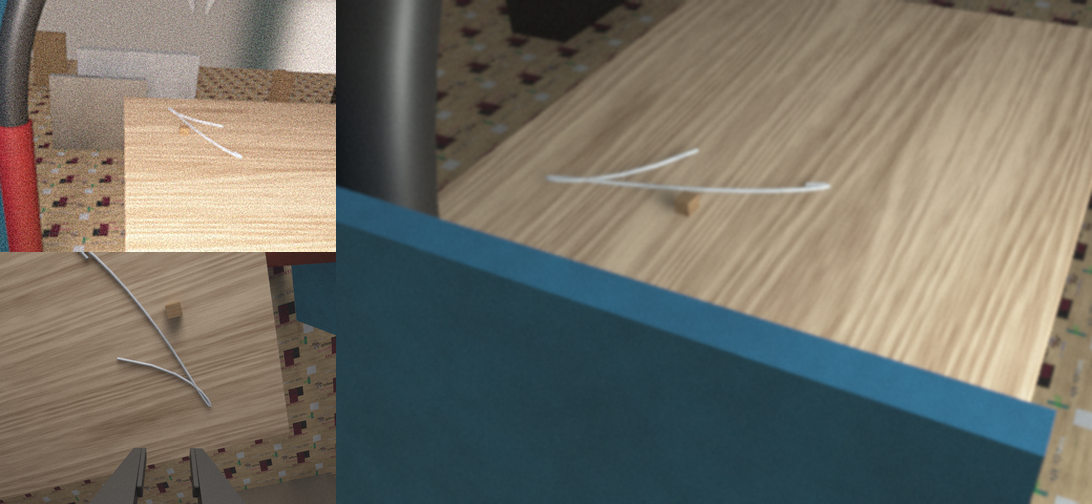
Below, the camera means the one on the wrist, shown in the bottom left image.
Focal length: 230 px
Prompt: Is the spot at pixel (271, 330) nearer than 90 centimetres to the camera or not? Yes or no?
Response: yes

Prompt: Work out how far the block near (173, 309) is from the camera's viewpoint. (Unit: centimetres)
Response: Its depth is about 36.8 centimetres.

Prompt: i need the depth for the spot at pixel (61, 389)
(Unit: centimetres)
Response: The depth is 45.1 centimetres.

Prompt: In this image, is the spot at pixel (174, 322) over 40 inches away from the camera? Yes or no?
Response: no

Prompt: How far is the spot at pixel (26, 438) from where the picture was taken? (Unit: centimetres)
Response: About 50.1 centimetres.

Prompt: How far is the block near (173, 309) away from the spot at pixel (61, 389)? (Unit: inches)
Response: Somewhere around 10.4 inches.

